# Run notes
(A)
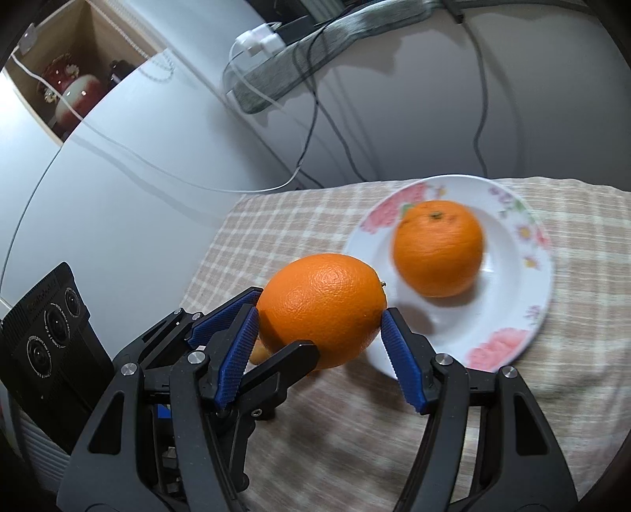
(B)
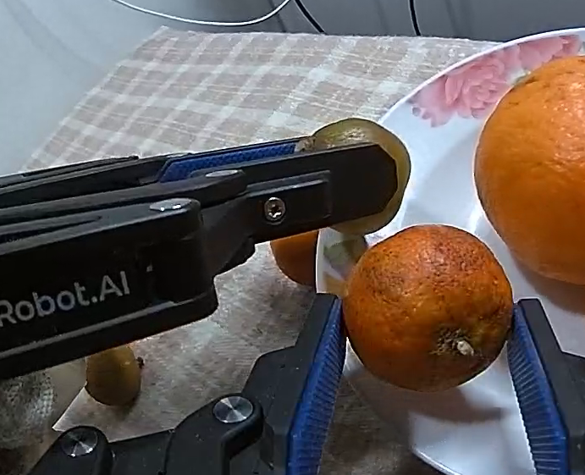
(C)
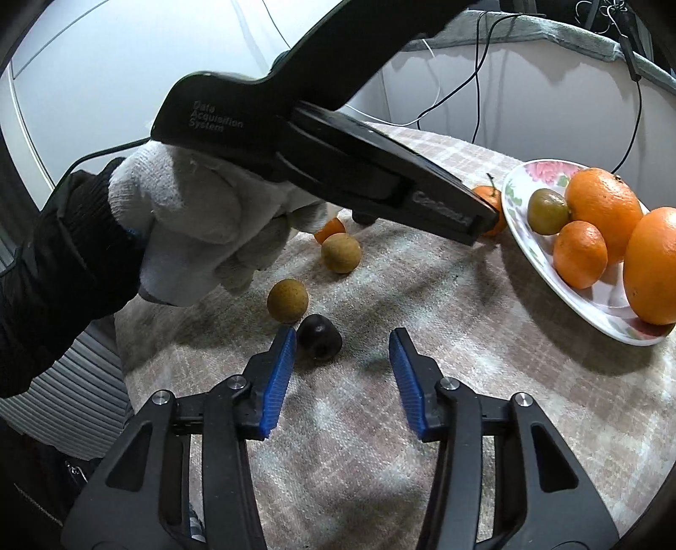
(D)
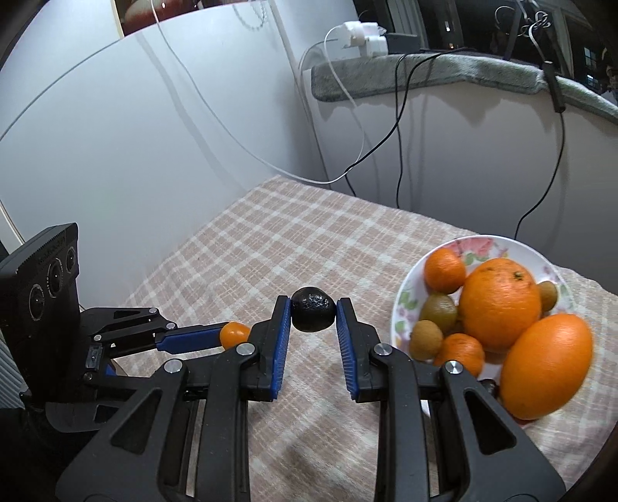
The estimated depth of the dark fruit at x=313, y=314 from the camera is 11 centimeters.
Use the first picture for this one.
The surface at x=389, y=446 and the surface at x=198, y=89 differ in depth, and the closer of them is the surface at x=389, y=446.
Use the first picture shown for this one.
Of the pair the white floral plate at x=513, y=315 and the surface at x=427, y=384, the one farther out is the white floral plate at x=513, y=315.
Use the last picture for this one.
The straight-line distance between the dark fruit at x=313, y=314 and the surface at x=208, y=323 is 18 centimeters.
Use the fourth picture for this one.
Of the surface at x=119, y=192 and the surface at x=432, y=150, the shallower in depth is the surface at x=119, y=192.
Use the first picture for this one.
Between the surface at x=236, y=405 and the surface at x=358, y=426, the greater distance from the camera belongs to the surface at x=358, y=426.
